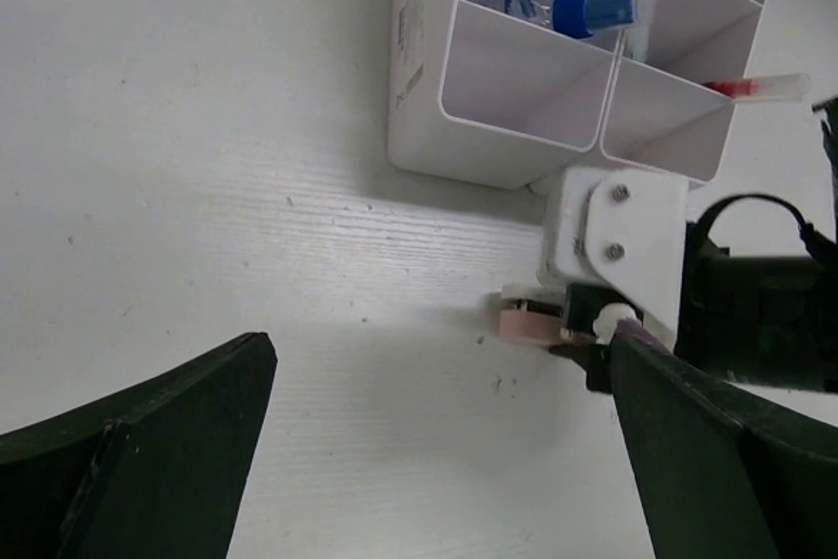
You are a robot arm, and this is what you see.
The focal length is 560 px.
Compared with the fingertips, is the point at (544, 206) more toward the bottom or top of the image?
top
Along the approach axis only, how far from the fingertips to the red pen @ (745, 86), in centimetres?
20.6 centimetres
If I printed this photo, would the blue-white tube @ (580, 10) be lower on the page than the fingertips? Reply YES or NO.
NO
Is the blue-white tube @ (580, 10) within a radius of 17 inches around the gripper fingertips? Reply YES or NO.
YES
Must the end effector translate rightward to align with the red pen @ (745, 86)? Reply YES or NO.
YES
